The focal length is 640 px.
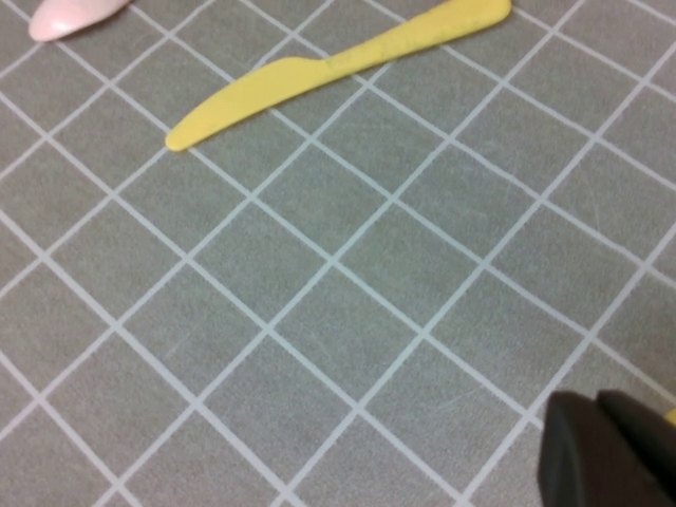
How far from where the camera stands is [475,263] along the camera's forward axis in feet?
0.872

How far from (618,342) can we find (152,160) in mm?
214

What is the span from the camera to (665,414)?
237 mm

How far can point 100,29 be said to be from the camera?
12.98 inches

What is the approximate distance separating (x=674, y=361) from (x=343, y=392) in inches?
4.95

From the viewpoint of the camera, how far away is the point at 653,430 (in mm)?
98

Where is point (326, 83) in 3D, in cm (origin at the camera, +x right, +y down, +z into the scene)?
(-0.4, -8.8, 30.7)

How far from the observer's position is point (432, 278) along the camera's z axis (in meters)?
0.264

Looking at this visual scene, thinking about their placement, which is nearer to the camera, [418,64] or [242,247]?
[242,247]

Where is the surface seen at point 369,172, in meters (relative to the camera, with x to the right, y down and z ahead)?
(0.015, -0.043, 0.286)

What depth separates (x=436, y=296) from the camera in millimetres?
261

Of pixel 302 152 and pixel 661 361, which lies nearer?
pixel 661 361

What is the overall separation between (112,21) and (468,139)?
19.2 centimetres

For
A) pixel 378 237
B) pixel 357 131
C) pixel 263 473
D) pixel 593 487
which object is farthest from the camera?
pixel 357 131

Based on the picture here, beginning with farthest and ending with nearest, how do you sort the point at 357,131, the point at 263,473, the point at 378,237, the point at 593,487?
the point at 357,131 > the point at 378,237 > the point at 263,473 > the point at 593,487

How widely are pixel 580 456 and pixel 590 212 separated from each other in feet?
0.659

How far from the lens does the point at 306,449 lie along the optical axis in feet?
0.787

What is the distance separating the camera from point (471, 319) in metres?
0.256

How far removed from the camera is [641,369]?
244 millimetres

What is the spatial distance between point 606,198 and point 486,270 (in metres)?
0.062

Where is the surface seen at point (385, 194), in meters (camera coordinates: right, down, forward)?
(0.022, -0.032, 0.281)

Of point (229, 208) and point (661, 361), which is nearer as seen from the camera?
point (661, 361)

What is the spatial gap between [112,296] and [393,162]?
13.5 centimetres
